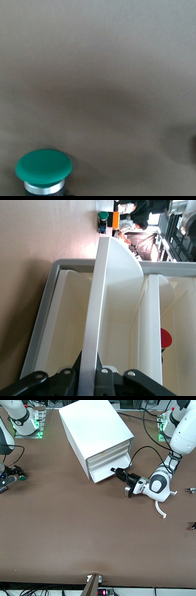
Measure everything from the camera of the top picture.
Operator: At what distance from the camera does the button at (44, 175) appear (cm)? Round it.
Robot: 19 centimetres
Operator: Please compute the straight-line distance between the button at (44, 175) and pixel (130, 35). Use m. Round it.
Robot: 0.11 metres
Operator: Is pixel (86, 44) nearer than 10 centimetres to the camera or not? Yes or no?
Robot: no
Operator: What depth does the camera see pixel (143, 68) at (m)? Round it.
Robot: 0.19 metres
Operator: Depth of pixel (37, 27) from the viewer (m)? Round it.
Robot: 0.19 metres
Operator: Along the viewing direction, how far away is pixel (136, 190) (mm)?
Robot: 218 millimetres
